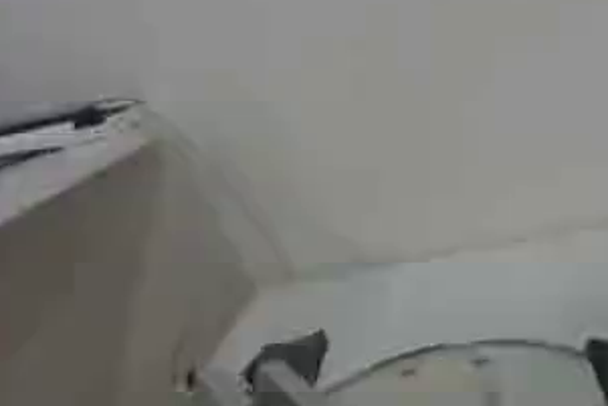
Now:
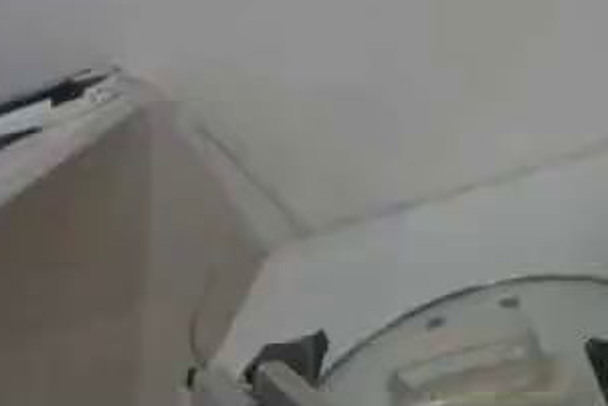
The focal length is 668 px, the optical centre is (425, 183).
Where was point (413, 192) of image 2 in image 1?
[402, 249]
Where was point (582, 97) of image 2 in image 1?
[570, 178]
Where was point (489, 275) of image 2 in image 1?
[463, 336]
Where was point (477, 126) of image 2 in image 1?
[469, 193]
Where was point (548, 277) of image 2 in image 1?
[519, 343]
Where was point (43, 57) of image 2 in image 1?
[71, 82]
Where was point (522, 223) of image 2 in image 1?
[501, 289]
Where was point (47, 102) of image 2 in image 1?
[70, 124]
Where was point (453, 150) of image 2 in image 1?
[444, 213]
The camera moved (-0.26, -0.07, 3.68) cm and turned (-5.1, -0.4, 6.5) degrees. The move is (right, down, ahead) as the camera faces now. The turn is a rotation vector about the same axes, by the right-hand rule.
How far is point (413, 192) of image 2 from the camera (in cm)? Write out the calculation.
Same point in image 1: (402, 249)
Lens distortion: small
Without the rotation = (402, 249) rotated by (5.1, 0.4, -6.5) degrees = (411, 191)
Disparity in x = 411 - 413 = -2 px, too small to triangulate
Depth ≈ 70.1 cm
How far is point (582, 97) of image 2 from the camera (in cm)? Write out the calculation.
Same point in image 1: (570, 178)
Lens distortion: small
Without the rotation = (570, 178) rotated by (5.1, 0.4, -6.5) degrees = (571, 102)
Disparity in x = 571 - 582 = -11 px
Pixels from centre = 571 - 425 = 146 px
Depth = (focal length · move right - pixels from centre · move ahead) / disparity = (668 · (-0.26) - 146 · 3.68) / (-11) = (-173.68 - 537.28) / (-11) = -710.96 / (-11) = 64.6 cm
